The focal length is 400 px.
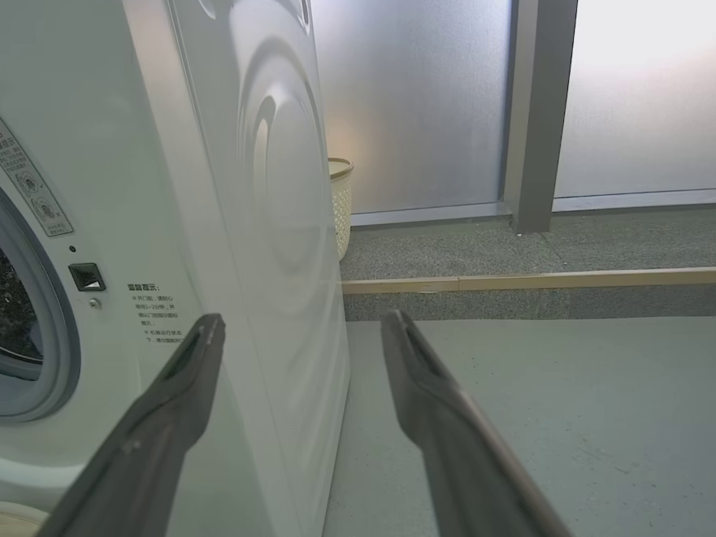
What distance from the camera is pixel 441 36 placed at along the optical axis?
3.365 feet

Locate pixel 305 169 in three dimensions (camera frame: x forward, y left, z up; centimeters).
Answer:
(49.3, 6.7, 12.4)

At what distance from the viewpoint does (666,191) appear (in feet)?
3.975

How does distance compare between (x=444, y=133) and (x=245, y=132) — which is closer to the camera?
(x=245, y=132)

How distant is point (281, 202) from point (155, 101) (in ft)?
0.679

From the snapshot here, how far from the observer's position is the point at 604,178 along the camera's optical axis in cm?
120.3

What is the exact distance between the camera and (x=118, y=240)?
0.761ft

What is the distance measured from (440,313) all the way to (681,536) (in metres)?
0.586

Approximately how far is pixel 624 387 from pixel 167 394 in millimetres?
953

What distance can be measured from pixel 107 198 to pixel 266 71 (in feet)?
0.656

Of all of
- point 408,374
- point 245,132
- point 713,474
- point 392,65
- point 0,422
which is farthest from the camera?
point 392,65

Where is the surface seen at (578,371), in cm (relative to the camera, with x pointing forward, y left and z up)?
(87.5, -44.4, -21.1)

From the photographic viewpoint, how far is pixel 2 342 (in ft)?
1.446

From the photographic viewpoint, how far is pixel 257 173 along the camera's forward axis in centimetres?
33.7

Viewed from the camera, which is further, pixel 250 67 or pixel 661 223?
pixel 661 223

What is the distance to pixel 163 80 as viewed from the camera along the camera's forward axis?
8.05 inches

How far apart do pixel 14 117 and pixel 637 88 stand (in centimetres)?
130.7

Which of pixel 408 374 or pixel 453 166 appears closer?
pixel 408 374

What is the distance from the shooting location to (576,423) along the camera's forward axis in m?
0.762

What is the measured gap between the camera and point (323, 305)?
1.984 feet

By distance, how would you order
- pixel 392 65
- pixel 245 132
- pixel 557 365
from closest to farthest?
1. pixel 245 132
2. pixel 557 365
3. pixel 392 65

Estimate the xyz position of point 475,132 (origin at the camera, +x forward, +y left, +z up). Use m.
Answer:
(1.147, -0.315, 0.376)

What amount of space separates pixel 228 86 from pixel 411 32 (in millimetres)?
907
